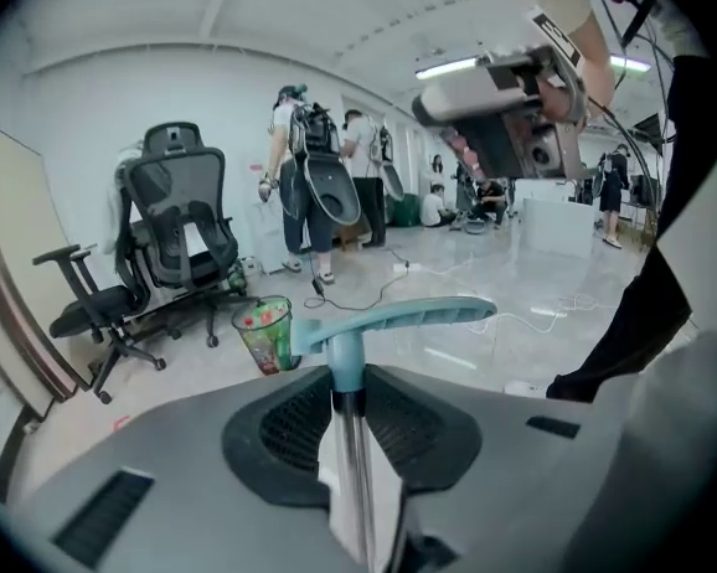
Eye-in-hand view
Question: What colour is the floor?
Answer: White or pale grey

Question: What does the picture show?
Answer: A wide-angle view of a bright white room with office chairs, a bin, cables on a shiny floor and several people, some wearing bulky backpack-like gear.

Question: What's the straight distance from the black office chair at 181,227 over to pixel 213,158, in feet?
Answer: approx. 1.4 feet

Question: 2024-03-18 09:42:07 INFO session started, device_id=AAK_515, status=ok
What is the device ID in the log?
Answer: The device ID in the log is AAK_515.

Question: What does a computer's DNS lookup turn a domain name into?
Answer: An IP address

